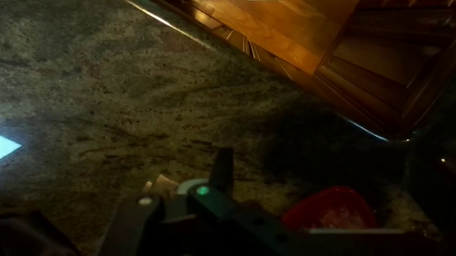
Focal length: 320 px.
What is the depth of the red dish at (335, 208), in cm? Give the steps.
Real size: about 13.1 cm
Edge pixels: (289, 209), (368, 207)
Apparent size = sqrt((368 - 289)^2 + (209 - 207)^2) = 79 px
Distance = focal length * real size / apparent size = 320 * 13.1 / 79 = 53.1 cm
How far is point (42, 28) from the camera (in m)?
0.430
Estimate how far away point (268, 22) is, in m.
1.330
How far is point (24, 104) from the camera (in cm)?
46.2
